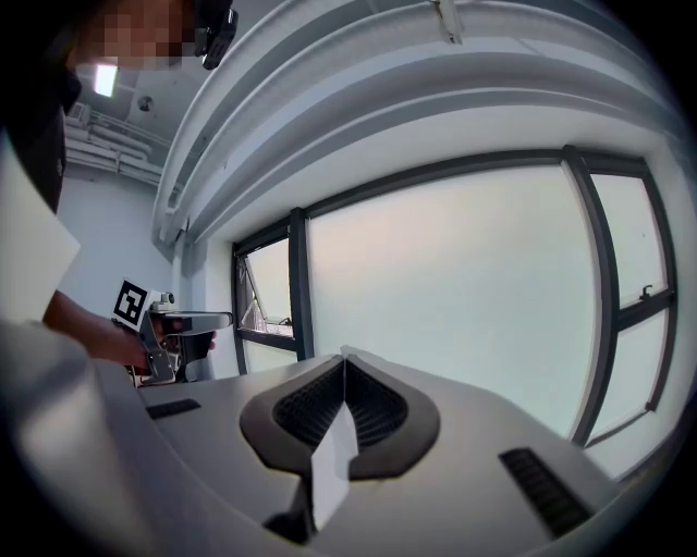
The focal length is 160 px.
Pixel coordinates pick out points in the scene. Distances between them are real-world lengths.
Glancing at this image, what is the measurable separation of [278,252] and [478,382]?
1.53 m

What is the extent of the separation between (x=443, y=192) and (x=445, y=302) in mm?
552

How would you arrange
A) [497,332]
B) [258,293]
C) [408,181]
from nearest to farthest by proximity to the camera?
1. [497,332]
2. [408,181]
3. [258,293]

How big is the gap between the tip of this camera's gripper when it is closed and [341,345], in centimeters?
90.1

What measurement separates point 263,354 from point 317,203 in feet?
4.31

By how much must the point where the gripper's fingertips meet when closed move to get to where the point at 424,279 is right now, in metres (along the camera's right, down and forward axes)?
(0.366, -0.040, 0.639)

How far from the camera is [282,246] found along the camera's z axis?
1.22 metres

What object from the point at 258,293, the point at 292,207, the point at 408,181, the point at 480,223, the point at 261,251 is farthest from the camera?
the point at 258,293

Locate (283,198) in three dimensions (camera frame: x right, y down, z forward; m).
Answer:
(-0.393, -0.470, 0.902)

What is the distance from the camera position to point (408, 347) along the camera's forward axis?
2.477 ft

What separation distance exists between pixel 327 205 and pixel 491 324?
3.562 ft

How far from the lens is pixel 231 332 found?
1.36 m

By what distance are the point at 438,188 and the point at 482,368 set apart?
2.968 feet

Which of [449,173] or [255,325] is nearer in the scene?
[449,173]

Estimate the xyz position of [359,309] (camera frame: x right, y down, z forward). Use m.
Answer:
(0.060, 0.183, 0.892)

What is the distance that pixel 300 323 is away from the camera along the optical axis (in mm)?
971

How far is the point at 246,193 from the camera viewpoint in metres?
0.97

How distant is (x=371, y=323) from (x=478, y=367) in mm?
574

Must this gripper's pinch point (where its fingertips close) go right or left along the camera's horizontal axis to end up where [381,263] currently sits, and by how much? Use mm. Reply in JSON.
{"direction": "right", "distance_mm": 178}

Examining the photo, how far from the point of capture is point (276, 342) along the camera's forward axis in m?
1.08

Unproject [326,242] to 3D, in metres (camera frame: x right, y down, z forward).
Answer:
(-0.144, -0.217, 1.026)

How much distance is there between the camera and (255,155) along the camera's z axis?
77.2 cm

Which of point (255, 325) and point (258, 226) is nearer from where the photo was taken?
point (258, 226)

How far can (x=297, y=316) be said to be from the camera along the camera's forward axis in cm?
98.3

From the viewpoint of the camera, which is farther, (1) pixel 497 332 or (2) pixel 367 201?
(2) pixel 367 201

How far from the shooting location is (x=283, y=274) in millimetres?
1272

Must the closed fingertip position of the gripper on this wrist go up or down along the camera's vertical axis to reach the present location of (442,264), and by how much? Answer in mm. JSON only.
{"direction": "up", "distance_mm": 106}
